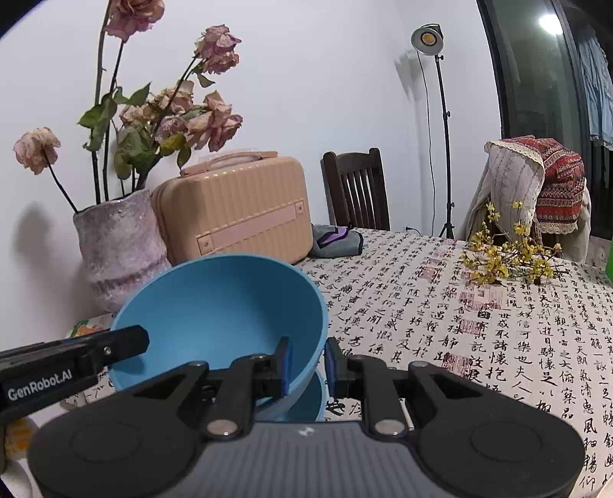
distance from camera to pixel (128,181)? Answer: approx. 454 millimeters
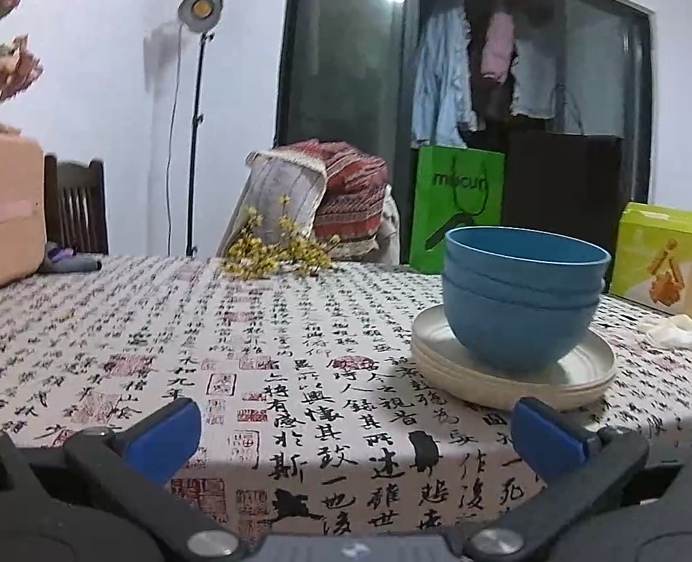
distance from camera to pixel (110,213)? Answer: approx. 1669 millimeters
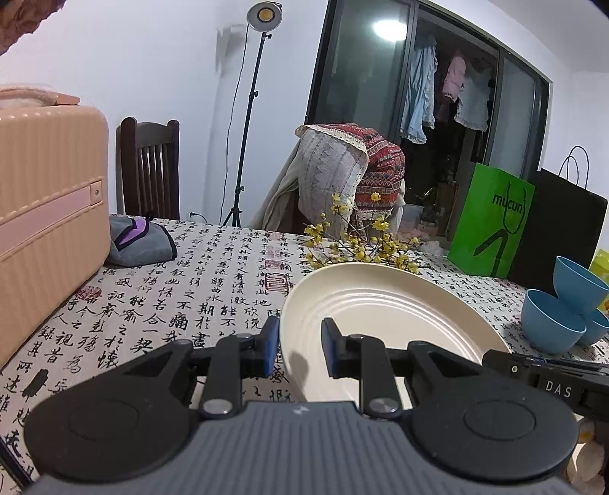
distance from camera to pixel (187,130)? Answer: approx. 1193 millimeters
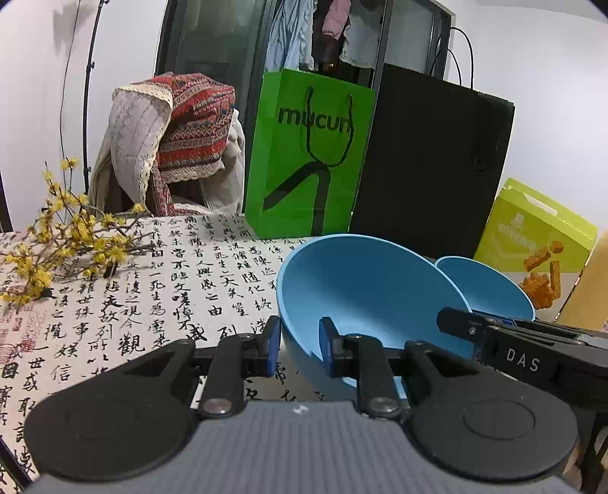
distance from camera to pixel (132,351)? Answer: approx. 224 millimeters
